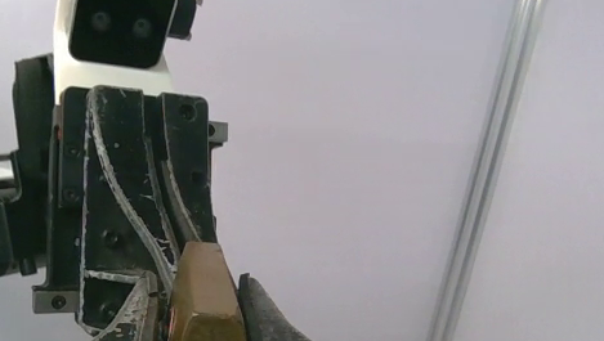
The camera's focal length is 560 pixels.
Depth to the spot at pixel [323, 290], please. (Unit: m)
~0.955 m.
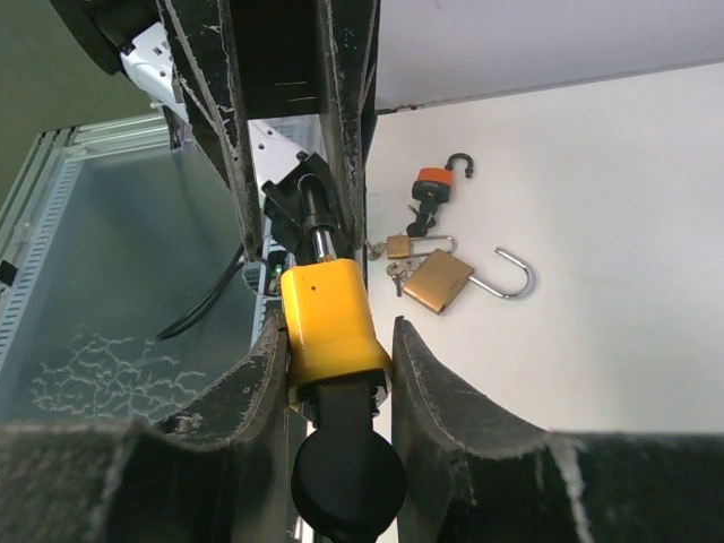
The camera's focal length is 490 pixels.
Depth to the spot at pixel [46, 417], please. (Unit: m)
~0.544 m.
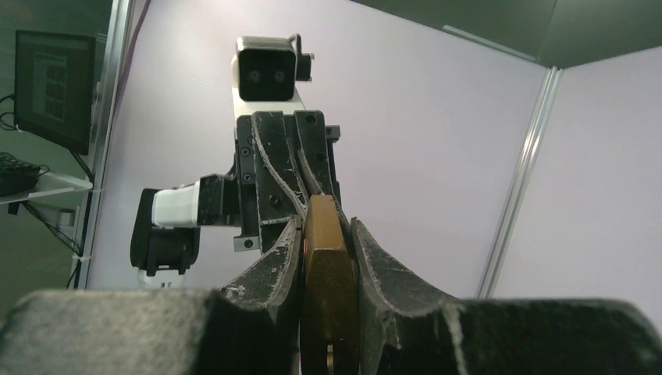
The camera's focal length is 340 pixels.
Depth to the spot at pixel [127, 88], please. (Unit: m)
~0.713 m.
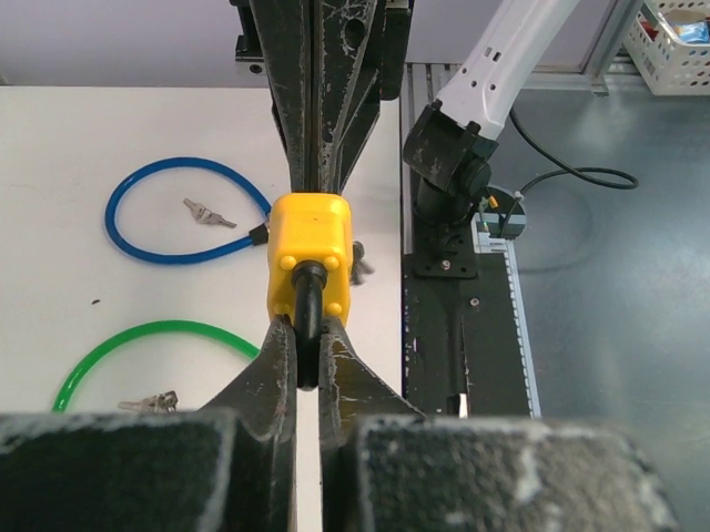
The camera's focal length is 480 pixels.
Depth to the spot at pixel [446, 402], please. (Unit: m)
~0.474 m.
